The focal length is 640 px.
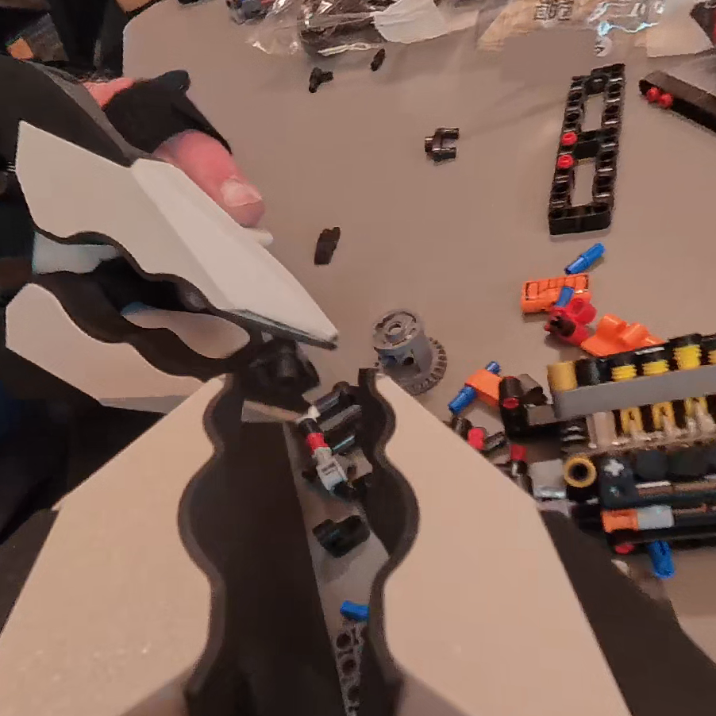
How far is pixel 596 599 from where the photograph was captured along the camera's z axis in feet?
0.259

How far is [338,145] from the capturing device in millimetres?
394

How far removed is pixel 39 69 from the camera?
0.168 meters

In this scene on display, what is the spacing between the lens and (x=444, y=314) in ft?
0.898

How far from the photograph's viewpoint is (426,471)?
0.102 meters

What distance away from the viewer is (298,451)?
0.250 meters

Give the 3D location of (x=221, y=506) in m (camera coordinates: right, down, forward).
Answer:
(-0.049, 0.054, 0.218)

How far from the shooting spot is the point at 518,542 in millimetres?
88

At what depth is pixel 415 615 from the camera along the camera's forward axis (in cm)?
7.4

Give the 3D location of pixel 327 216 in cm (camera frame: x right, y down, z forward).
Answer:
(-1.9, -7.1, 35.1)

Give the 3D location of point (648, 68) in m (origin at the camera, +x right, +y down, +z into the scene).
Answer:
(0.132, -0.129, 0.333)

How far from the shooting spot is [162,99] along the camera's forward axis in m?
0.197
